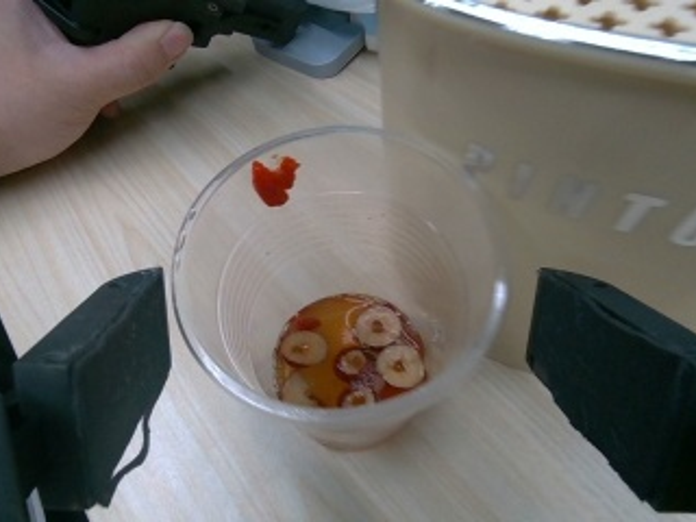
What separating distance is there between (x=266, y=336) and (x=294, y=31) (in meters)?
0.192

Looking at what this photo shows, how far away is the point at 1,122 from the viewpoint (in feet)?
0.658

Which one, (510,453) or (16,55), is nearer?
(510,453)

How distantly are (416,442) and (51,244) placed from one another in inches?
7.48

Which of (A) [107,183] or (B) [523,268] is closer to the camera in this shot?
(B) [523,268]

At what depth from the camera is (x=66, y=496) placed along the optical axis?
63 millimetres

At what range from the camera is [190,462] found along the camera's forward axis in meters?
0.164

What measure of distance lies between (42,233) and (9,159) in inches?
1.51

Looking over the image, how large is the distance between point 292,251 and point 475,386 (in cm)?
8.7

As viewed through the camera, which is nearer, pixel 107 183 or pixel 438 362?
pixel 438 362

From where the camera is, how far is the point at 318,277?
162mm

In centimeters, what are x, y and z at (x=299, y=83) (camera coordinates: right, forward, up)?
(-2.9, 27.2, 10.3)

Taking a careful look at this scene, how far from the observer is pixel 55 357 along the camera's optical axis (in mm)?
60

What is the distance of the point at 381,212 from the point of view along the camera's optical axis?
13.8 centimetres

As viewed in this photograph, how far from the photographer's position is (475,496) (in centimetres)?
15.9

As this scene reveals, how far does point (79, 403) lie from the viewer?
6.1 cm

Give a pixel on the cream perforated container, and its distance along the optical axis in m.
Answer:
(583, 153), 0.095 m

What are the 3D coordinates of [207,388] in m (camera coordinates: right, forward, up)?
(-0.054, 0.178, -0.049)
